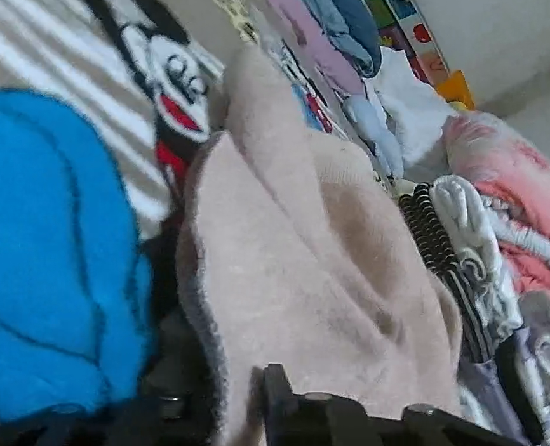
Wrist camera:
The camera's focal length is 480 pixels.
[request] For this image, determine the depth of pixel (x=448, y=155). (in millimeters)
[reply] Roughly 1214mm from the viewpoint.
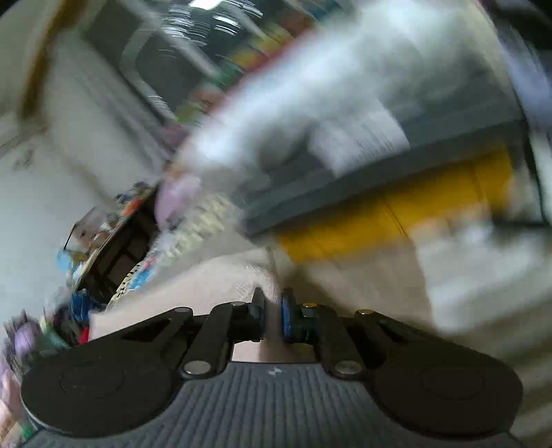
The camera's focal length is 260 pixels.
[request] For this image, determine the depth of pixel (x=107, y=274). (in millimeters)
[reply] Roughly 1410mm from the viewpoint.
